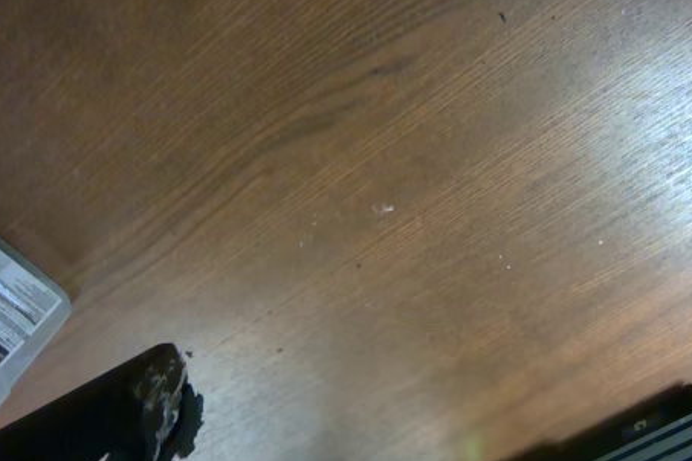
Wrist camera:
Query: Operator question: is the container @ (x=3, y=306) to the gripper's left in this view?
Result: yes
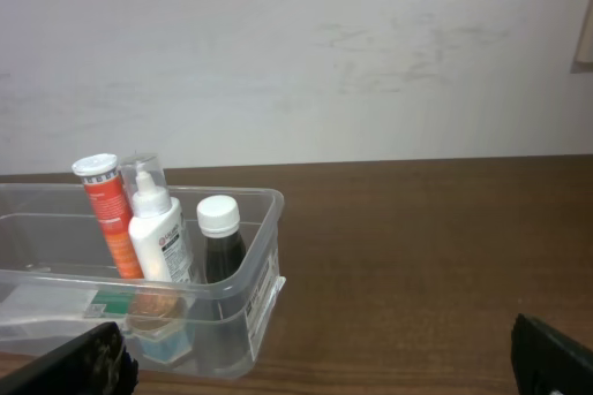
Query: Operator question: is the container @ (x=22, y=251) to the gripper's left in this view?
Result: yes
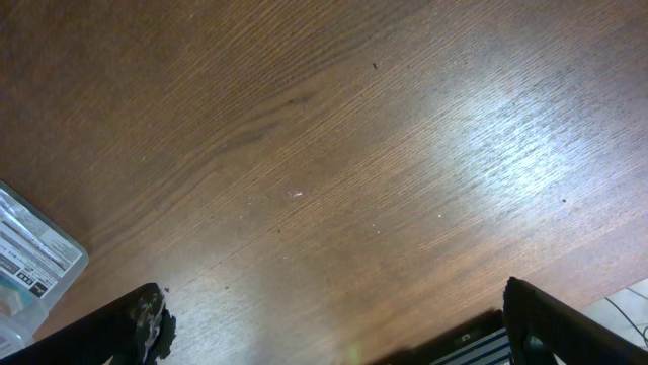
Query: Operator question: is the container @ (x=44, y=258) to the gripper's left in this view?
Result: yes
